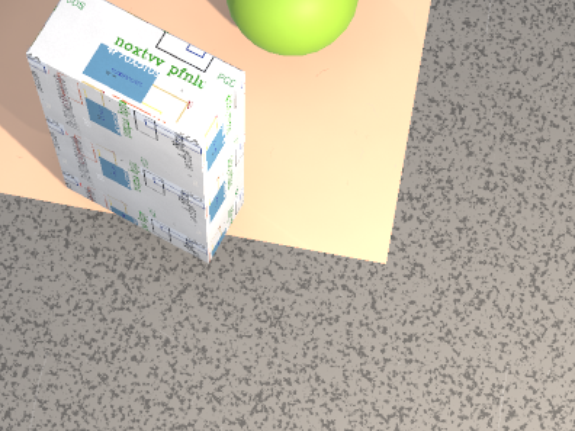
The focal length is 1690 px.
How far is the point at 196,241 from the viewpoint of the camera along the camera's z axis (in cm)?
89.9

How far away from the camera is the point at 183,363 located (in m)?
0.912

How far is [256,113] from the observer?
0.956m

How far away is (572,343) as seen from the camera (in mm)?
922

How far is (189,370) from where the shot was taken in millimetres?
911

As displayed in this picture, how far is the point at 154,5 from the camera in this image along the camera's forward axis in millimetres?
975

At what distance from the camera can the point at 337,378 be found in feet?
2.993

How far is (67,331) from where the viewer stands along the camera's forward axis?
3.004 ft

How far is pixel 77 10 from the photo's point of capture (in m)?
0.761
